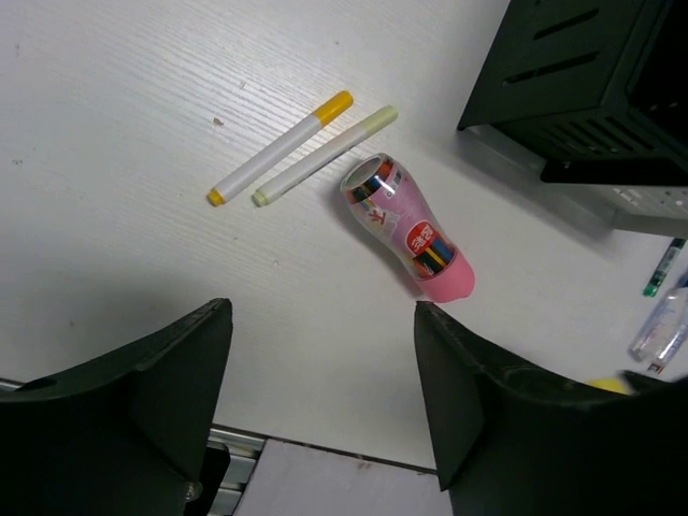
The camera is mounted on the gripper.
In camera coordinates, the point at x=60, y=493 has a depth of 6.3 centimeters.
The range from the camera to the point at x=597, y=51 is 23.5 centimeters.
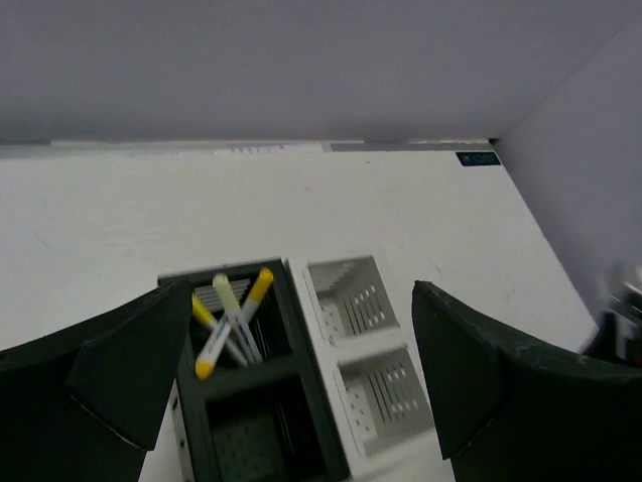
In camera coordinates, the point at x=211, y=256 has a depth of 47.6 centimeters.
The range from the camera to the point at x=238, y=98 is 51.5 centimeters.
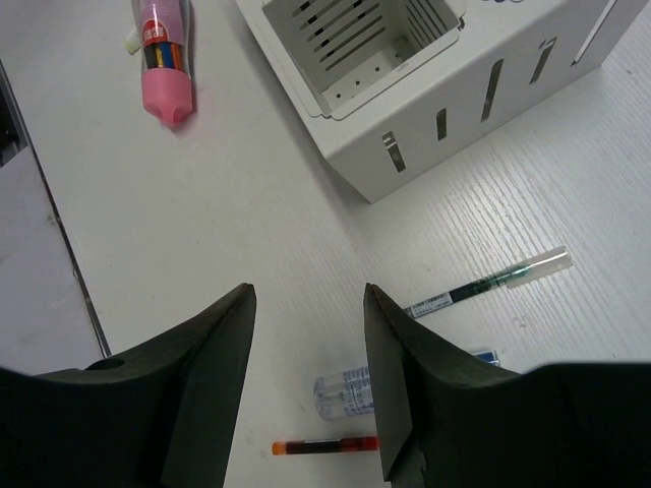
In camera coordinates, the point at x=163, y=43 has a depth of 34.5 centimeters.
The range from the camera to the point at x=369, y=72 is 29.8 centimeters.
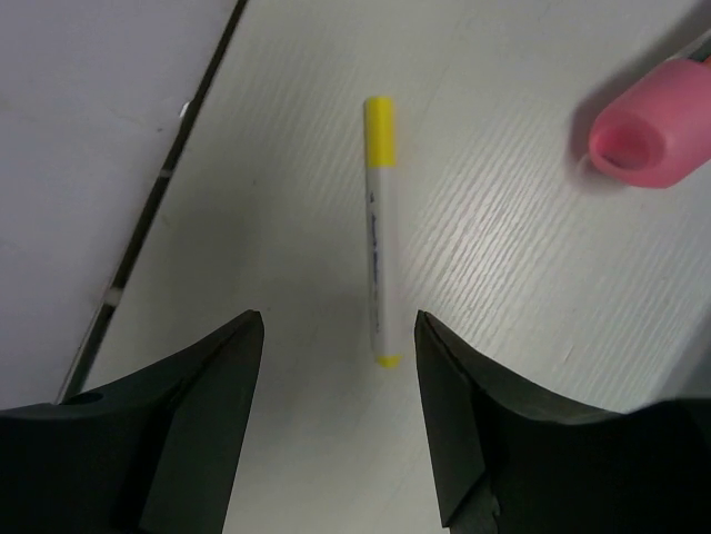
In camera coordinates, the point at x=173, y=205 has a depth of 20.6 centimeters.
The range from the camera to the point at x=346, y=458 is 22.1 centimeters.
